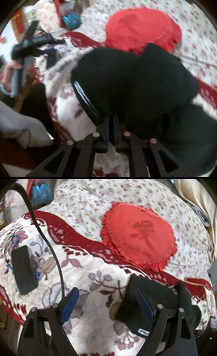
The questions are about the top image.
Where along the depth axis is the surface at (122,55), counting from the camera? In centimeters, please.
19.7cm.

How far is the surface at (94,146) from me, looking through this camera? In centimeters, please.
6.6cm.

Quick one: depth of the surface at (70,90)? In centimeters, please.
22.6cm.

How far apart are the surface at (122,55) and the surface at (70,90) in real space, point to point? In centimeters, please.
17.3cm.

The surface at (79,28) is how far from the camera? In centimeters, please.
65.6cm.

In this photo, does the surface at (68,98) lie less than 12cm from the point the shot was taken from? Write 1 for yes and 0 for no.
0

